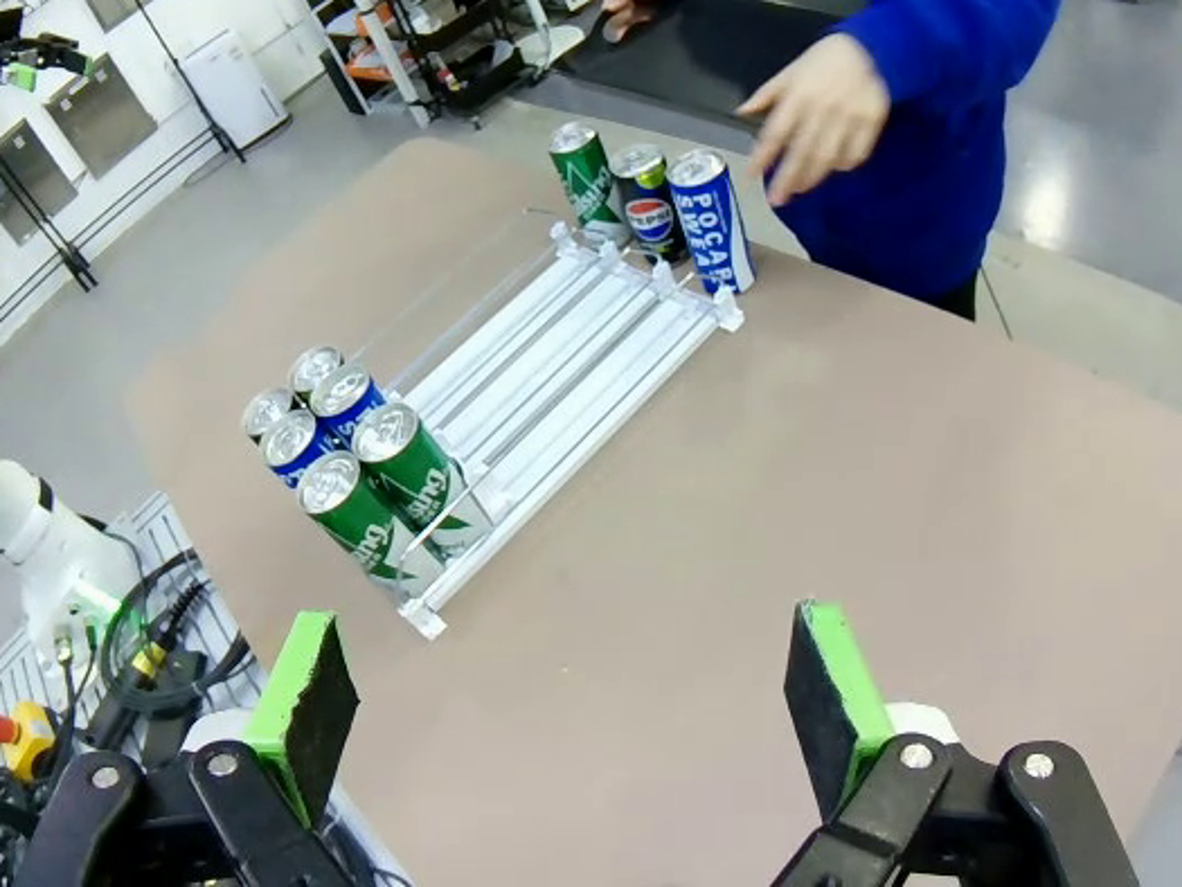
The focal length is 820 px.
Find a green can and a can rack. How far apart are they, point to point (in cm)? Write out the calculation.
Green can: pixel (401, 458), depth ≈ 54.1 cm
Can rack: pixel (577, 336), depth ≈ 76.0 cm
Gap across the image ≈ 14.6 cm
Depth gap = 76.0 − 54.1 = 21.9 cm
Total distance = √(gap across the image² + depth gap²) = √(14.6² + 21.9²) = 26.3 cm
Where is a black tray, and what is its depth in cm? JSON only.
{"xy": [717, 41], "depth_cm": 83.4}
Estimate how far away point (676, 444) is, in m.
0.644
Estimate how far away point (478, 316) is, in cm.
83.8
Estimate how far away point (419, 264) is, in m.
0.949
